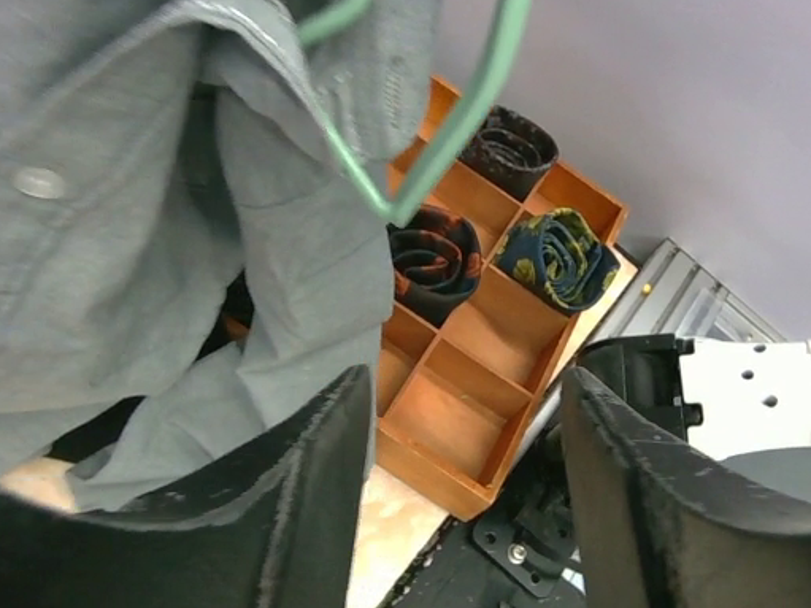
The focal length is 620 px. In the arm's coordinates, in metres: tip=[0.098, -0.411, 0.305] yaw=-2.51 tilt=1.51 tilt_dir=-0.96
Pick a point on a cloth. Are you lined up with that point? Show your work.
Cloth: pixel (435, 251)
Where the gripper would land if lowered vertically: (292, 605)
Gap right in the picture: about 0.060 m
Gap up in the picture: about 0.250 m
Picture right, in the arm's axes = (cos(yaw), sin(yaw)) = (cos(-2.51), sin(-2.51)) = (-0.807, -0.590)
Picture up, in the arm's axes = (-sin(yaw), cos(yaw)) = (0.590, -0.807)
Move = gap right * picture right + gap up * picture up = 0.060 * (-0.807, -0.590) + 0.250 * (0.590, -0.807) = (0.099, -0.237) m
Target = tip + move = (0.098, -0.411) + (0.099, -0.237) = (0.197, -0.648) m
Distance to move = sqrt(0.099^2 + (-0.237)^2) = 0.257 m
Lined up (within 0.02 m)? 0.257 >= 0.02, so no
